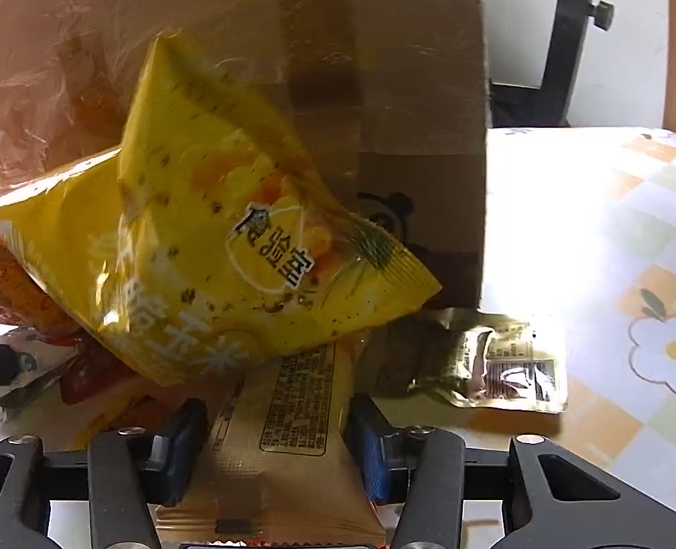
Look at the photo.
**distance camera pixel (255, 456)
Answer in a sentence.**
Its depth is about 4.4 inches.

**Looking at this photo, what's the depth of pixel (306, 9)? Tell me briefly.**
Somewhere near 6.6 inches.

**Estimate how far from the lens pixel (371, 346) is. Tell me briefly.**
Maybe 8.7 inches.

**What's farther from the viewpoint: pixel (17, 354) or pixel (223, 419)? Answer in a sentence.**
That would be pixel (17, 354).

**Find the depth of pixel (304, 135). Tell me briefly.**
About 7.7 inches from the camera.

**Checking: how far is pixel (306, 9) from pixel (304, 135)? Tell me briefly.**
~2.0 inches

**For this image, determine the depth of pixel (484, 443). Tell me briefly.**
Estimated at 7.0 inches.

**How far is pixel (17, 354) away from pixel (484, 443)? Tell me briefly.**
Close to 8.2 inches.

